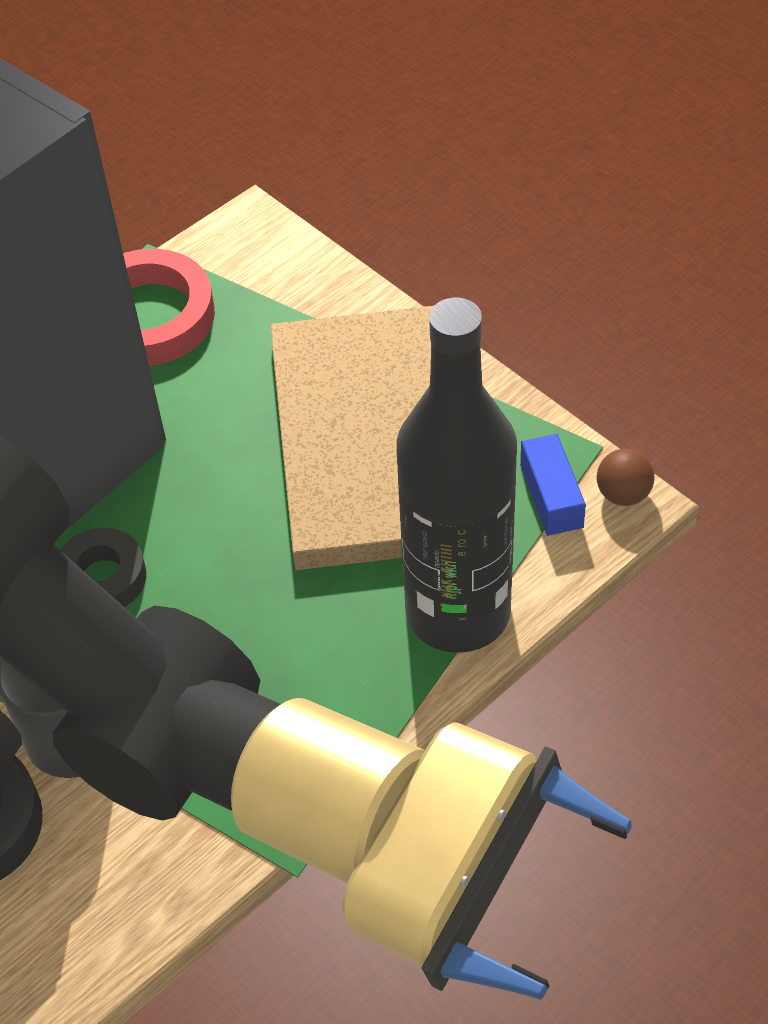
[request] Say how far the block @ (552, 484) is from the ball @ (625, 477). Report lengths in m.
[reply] 0.05 metres
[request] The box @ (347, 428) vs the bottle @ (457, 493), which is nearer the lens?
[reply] the bottle
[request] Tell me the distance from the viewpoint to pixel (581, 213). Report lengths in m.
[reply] 2.68 metres
